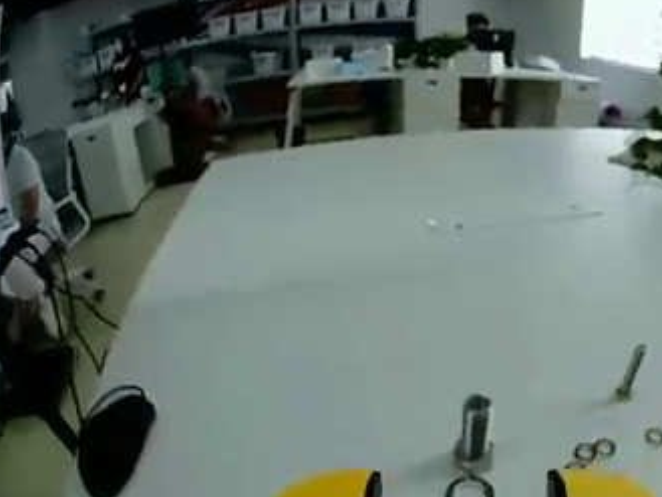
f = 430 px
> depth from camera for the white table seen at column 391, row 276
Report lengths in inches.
about 20.4 inches
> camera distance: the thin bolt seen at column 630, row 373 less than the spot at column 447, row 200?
yes
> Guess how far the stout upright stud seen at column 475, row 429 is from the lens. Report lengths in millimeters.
about 250 millimeters
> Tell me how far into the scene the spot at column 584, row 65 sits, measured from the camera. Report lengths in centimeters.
about 340.4 centimeters
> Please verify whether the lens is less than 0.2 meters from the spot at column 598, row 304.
no
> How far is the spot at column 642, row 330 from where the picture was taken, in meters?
about 0.353 meters
